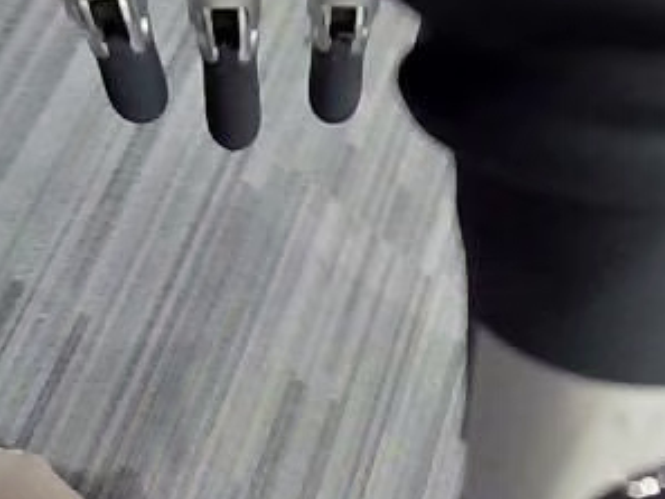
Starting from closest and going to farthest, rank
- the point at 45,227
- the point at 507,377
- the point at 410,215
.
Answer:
the point at 507,377
the point at 45,227
the point at 410,215

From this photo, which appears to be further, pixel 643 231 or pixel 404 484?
pixel 404 484

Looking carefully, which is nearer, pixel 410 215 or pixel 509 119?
pixel 509 119

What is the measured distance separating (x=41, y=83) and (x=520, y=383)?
61.8 cm

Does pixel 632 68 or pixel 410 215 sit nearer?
pixel 632 68

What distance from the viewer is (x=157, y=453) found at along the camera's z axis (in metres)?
0.688

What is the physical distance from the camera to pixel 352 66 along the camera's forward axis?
0.172 meters

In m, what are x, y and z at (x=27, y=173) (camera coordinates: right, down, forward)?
(-0.275, -0.069, 0.588)

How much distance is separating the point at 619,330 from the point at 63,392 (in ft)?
2.072

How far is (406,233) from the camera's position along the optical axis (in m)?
0.951

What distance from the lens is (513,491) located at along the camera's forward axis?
79 millimetres

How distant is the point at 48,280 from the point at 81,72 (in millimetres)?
199

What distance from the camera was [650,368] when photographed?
2.55 inches

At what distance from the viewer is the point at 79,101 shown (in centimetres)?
61.7

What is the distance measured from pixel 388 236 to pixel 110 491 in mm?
473

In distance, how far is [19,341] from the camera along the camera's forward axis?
58.8cm

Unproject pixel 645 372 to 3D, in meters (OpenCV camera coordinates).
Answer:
(0.029, 0.011, 0.065)

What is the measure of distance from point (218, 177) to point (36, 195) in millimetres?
197

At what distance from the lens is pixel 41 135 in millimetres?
595

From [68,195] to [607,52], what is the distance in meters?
0.622

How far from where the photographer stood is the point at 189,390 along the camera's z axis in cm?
71.1

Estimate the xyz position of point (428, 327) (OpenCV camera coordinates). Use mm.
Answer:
(139, 112, 994)

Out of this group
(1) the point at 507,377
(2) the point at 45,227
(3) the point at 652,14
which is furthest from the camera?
(2) the point at 45,227
